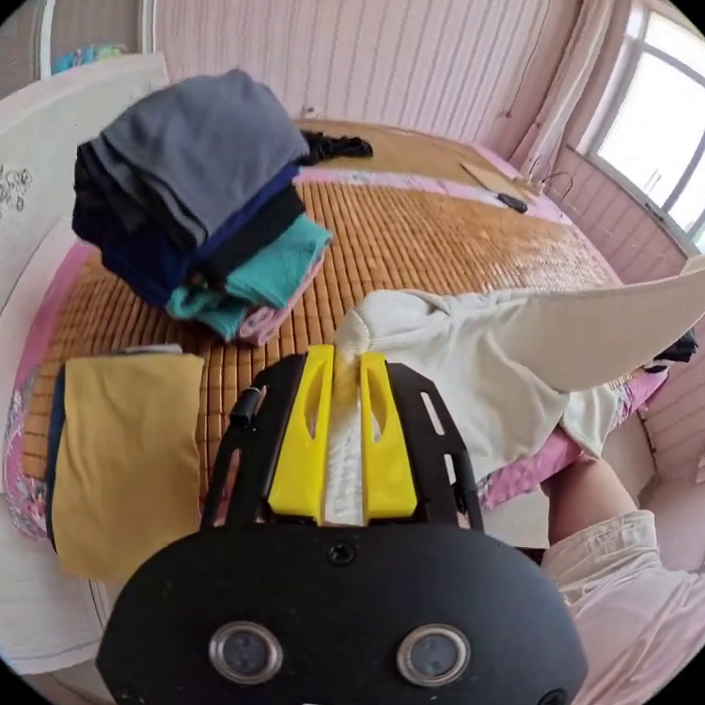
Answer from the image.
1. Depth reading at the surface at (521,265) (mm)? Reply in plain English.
About 633 millimetres from the camera.
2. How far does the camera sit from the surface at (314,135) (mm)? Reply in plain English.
Roughly 777 millimetres.
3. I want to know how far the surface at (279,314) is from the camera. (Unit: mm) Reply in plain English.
About 399 millimetres from the camera.
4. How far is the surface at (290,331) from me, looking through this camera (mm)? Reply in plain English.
It's 401 millimetres away.
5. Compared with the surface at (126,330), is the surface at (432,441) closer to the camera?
Yes
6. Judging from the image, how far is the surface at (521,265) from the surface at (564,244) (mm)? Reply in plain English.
The distance is about 452 millimetres.
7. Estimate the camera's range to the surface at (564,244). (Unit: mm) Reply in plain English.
Approximately 805 millimetres.
